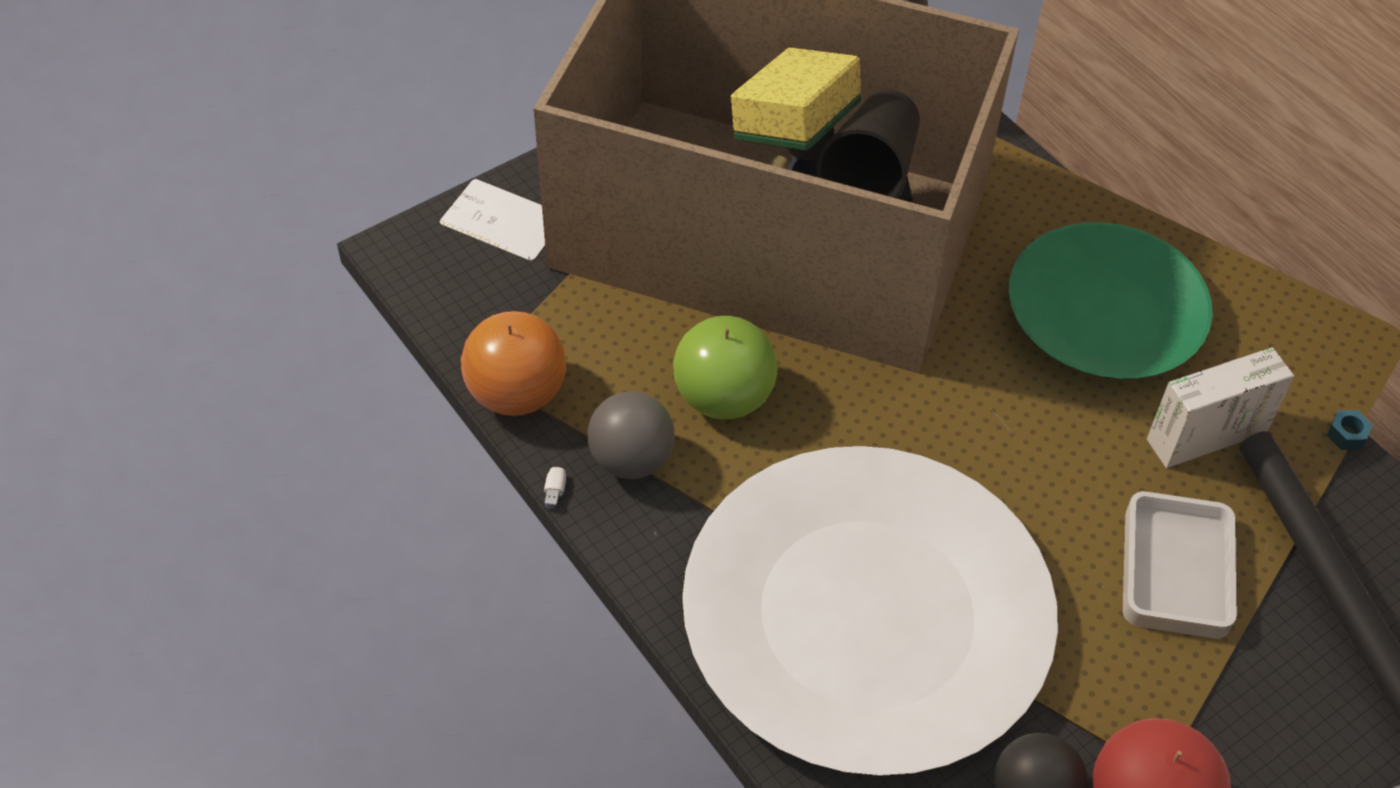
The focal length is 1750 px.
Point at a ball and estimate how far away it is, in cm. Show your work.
Location: (631, 435)
Opposite edges: (588, 435), (674, 435)
Span in pixels = 674 − 588 = 86 px
Real span ≈ 5.9 cm
Distance = focal length × real span / span in pixels = 1750 × 5.9 / 86 = 120.1 cm
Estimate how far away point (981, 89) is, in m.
1.326
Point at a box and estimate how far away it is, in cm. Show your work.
Location: (1219, 407)
Opposite edges: (1150, 431), (1291, 381)
Span in pixels = √((1291 − 1150)² + (431 − 381)²) = 150 px
Real span ≈ 10.1 cm
Distance = focal length × real span / span in pixels = 1750 × 10.1 / 150 = 117.8 cm
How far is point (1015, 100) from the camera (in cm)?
255.7
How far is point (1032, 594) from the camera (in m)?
1.172
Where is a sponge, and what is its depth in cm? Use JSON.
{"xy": [796, 98], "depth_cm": 122.9}
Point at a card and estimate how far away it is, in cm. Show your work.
Location: (498, 219)
Opposite edges: (456, 200), (543, 236)
Span in pixels = √((543 − 456)² + (236 − 200)²) = 94 px
Real span ≈ 7.9 cm
Distance = focal length × real span / span in pixels = 1750 × 7.9 / 94 = 147.1 cm
